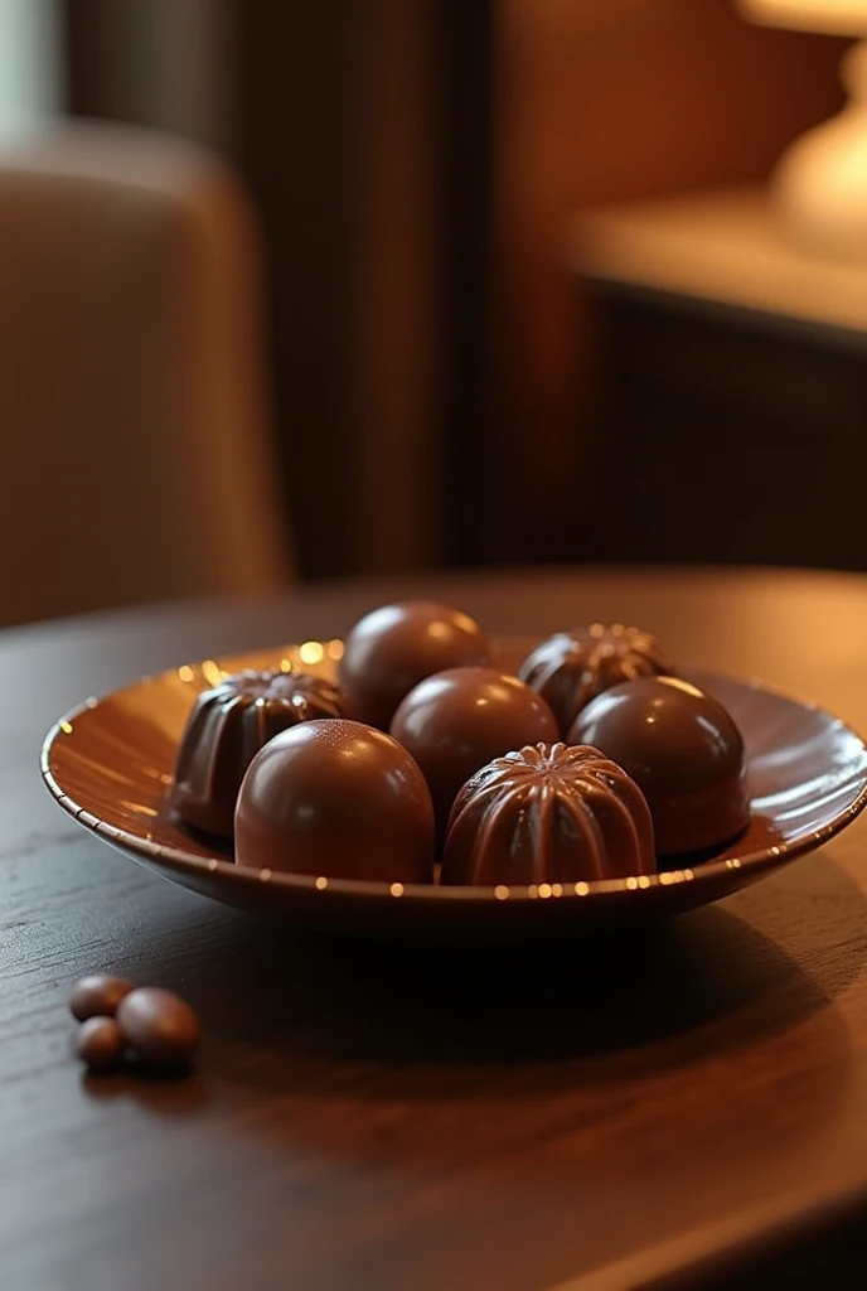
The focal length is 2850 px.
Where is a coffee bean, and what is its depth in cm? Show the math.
Pixel: (159, 1025)
Opposite edges: (125, 997), (193, 1054)
Size in pixels = sqrt((193 - 125)^2 + (1054 - 997)^2) = 89 px
True size: about 1.2 cm
Distance = focal length * true size / size in pixels = 2850 * 1.2 / 89 = 38.4 cm
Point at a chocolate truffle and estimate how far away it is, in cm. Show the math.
Pixel: (547, 821)
Opposite edges: (449, 828), (648, 813)
Size in pixels = sqrt((648 - 449)^2 + (828 - 813)^2) = 200 px
True size: about 2.9 cm
Distance = focal length * true size / size in pixels = 2850 * 2.9 / 200 = 41.3 cm
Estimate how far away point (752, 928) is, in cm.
43.9
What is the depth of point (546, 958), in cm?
42.7
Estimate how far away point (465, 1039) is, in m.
0.40
